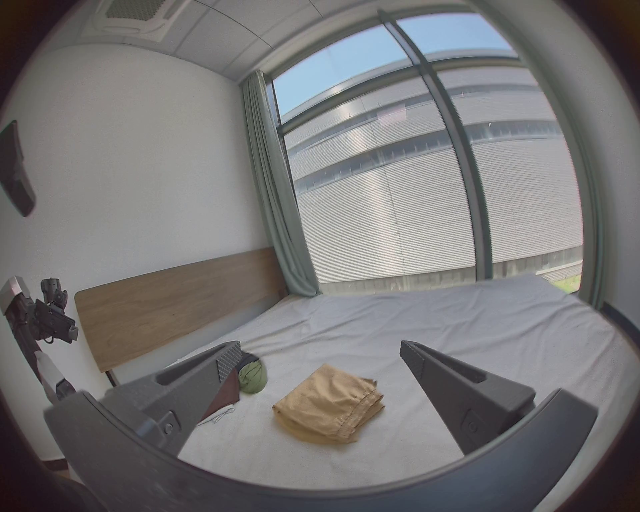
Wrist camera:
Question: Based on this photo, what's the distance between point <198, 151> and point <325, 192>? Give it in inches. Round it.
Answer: approximately 43 in

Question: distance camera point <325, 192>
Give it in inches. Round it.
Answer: approximately 55 in

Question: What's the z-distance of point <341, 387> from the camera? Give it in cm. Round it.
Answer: approximately 42 cm

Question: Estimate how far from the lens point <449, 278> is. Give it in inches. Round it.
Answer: approximately 42 in

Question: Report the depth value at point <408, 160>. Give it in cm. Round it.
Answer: approximately 108 cm

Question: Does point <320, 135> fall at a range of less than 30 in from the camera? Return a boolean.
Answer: false

